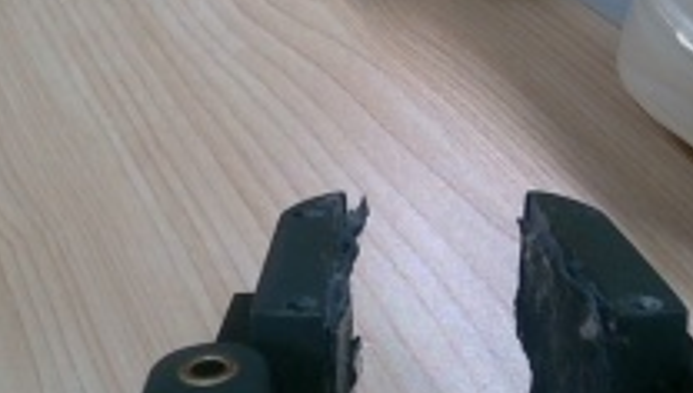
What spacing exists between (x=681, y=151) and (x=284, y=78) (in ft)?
0.373

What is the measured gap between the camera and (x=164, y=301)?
0.601 ft

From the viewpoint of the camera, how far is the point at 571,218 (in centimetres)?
9.6

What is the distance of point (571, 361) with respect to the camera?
8.5 centimetres

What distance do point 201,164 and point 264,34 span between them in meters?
0.052

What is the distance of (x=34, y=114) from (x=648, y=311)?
206 millimetres

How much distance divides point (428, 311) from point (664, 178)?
69 mm

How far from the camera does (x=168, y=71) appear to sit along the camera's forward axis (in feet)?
0.758

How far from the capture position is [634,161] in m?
0.182

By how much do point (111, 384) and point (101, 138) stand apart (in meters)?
0.080

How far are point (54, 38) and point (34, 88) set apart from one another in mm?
23

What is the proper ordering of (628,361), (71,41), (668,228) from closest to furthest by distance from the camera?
1. (628,361)
2. (668,228)
3. (71,41)

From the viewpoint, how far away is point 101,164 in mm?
214

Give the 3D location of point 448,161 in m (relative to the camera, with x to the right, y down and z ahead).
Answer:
(0.027, -0.009, 0.192)

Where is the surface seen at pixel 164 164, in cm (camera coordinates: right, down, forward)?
(-5.2, -0.9, 20.9)

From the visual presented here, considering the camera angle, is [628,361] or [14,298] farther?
[14,298]

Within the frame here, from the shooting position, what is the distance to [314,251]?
9.0 centimetres

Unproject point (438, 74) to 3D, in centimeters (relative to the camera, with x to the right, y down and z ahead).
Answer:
(2.7, -3.5, 21.0)

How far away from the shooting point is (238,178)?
0.201m

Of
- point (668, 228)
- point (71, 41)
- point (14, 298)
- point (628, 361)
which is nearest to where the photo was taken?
point (628, 361)

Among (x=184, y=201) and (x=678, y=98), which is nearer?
(x=678, y=98)

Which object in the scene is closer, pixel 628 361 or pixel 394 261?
pixel 628 361

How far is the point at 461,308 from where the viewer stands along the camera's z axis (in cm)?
16.7
